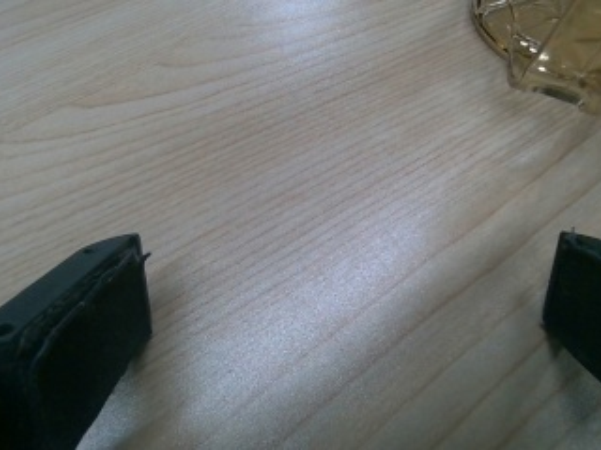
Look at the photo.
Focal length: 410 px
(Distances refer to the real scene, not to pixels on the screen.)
Q: dist the spot at pixel x=344, y=336 to the spot at pixel x=466, y=218? Roughly is fine. Write numbers in words.
A: Five centimetres.
Q: Tell me the distance between the camera and the spot at pixel x=290, y=210. Roughly is fine. Write numbers in words.
A: Eleven centimetres.
Q: Find the distance between the spot at pixel x=466, y=218 and the camera. Roughly is fine. Write numbers in words.
A: Eleven centimetres.
Q: Distance from the spot at pixel x=442, y=385 to the spot at pixel x=290, y=210? Roughly is fine. Write numbers in words.
A: Six centimetres.
Q: If I'm looking through this camera, how far away is the spot at pixel x=442, y=385? Roughly is fine. Write numbers in words.
A: Nine centimetres.
Q: How far off is the spot at pixel x=299, y=357 from whoever took this picture? Roughly is fine. Write numbers in words.
A: Nine centimetres.
